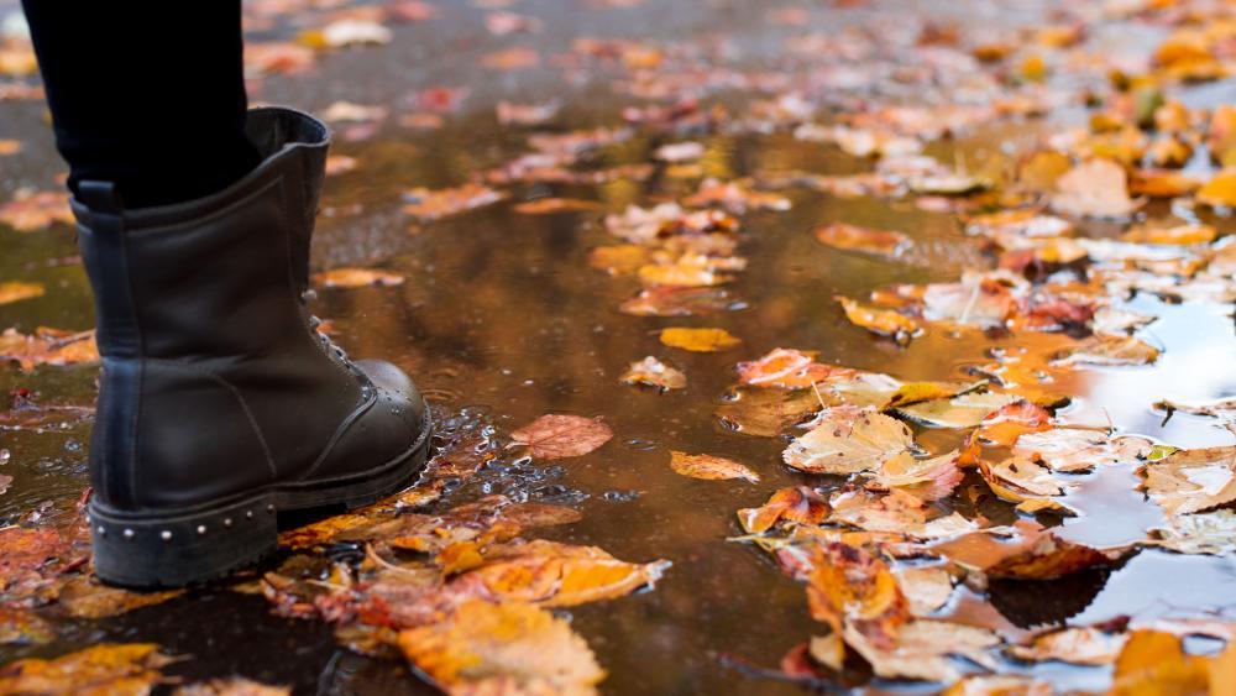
Along the viewing direction, how far away is the leaf floating on water near (1079, 449) in centimetres? Tell me briefly. -> Around 97.3 cm.
Given the curled dry leaf near (926, 649) and the fallen leaf near (849, 445), return the one closer to the camera. Answer in a sentence. -> The curled dry leaf is nearer the lens.
